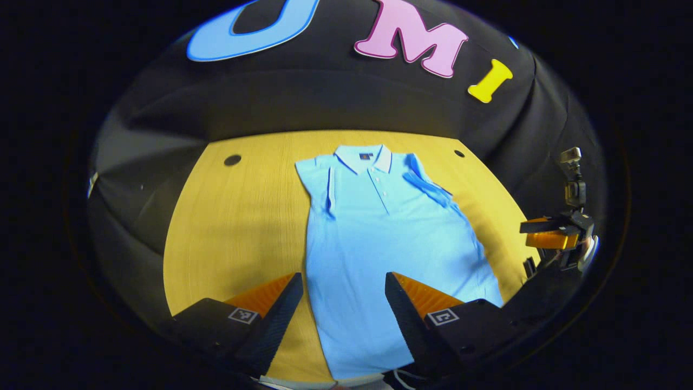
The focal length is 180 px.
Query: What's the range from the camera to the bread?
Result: No bread in view, so I can't say.
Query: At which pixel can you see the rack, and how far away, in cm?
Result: I can't find the rack in this picture.
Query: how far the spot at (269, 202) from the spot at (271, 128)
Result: 29.3cm
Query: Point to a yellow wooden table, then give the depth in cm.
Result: (237, 227), 28.9cm
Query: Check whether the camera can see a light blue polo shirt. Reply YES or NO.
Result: YES
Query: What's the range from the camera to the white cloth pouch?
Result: I can't tell, because I don't see any white cloth pouch.
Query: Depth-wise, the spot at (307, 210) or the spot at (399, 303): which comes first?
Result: The spot at (399, 303)
